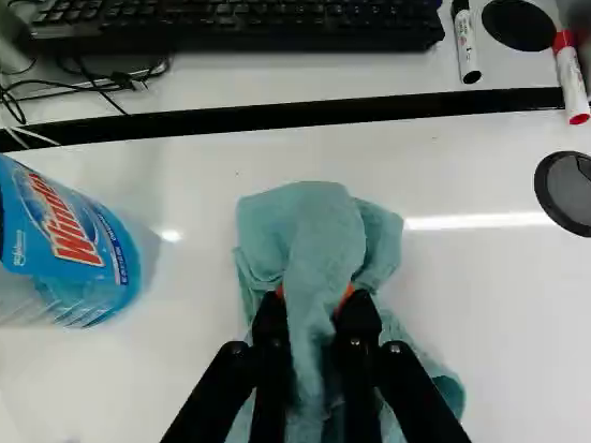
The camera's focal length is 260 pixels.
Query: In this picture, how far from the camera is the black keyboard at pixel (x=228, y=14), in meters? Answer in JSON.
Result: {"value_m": 0.28}
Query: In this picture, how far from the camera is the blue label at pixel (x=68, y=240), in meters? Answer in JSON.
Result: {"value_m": 0.16}
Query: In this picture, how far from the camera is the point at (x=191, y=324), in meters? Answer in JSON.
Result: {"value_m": 0.21}
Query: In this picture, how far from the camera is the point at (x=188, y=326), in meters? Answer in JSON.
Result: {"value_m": 0.21}
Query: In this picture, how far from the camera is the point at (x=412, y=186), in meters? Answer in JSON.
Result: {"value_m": 0.24}
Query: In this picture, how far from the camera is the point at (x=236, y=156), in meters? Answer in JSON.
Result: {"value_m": 0.26}
